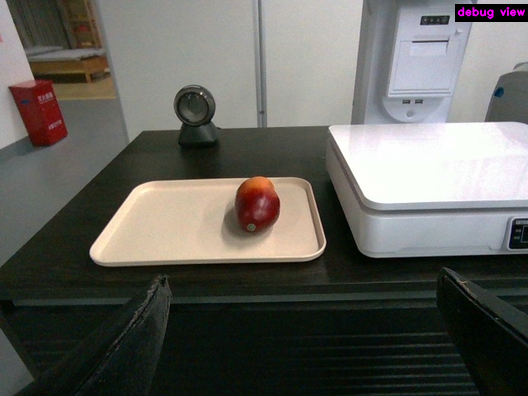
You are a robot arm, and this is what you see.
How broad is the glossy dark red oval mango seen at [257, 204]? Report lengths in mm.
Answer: 65 millimetres.
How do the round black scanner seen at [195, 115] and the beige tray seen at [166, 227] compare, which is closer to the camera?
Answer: The beige tray.
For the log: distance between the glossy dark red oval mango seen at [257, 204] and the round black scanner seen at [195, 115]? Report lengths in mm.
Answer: 398 millimetres.
